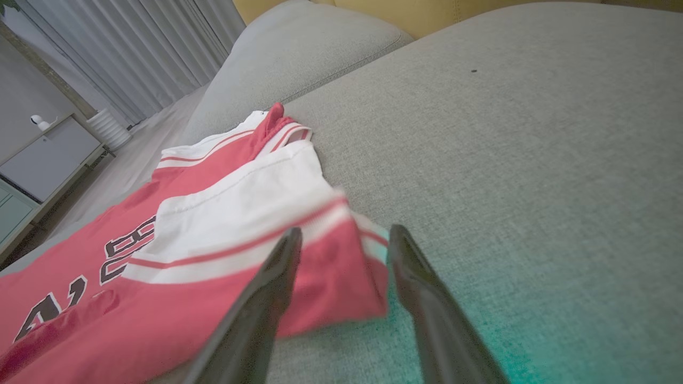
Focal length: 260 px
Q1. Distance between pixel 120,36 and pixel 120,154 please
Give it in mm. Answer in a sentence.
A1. Measured point to point, pixel 120,36 and pixel 120,154 are 1436 millimetres apart.

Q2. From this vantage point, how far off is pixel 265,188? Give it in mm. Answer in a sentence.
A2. The range from the camera to pixel 265,188 is 177 millimetres.

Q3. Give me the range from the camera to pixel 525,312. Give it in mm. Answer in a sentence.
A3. Along the camera's viewing axis, pixel 525,312 is 91 millimetres out.

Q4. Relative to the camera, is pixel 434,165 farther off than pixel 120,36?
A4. no

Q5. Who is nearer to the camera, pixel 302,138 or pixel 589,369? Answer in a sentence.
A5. When pixel 302,138 and pixel 589,369 are compared by distance to the camera, the closer is pixel 589,369.

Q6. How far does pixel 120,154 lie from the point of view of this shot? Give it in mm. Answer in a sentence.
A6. Pixel 120,154 sits 2495 millimetres from the camera.

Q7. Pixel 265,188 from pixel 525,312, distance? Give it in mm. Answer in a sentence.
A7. The 3D distance between pixel 265,188 and pixel 525,312 comes to 154 millimetres.

